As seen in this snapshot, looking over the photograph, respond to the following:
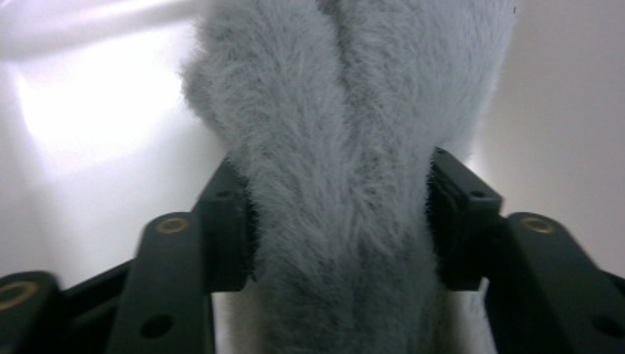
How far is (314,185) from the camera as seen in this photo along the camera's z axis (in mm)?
82

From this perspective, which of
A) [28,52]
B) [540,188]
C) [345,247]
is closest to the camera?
[345,247]

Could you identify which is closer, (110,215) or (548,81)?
(110,215)

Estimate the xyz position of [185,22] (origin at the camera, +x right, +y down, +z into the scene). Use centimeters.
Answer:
(-5.4, -6.5, 13.8)

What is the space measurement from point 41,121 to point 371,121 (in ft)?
0.40

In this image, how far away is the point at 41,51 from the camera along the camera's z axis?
125mm

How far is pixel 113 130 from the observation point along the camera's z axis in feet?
0.42

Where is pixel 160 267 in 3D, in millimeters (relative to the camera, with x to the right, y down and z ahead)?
(-28, 17, 61)

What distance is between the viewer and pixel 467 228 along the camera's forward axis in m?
0.08

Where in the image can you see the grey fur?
(342, 107)

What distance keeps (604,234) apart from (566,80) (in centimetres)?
9.1

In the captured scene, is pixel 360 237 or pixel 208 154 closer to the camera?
pixel 360 237

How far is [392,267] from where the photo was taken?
8.2 cm

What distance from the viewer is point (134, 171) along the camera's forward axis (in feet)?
0.43

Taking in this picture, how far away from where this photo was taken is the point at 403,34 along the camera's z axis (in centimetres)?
8.5

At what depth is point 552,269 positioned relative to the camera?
0.06 meters

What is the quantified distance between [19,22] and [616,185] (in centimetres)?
30.3
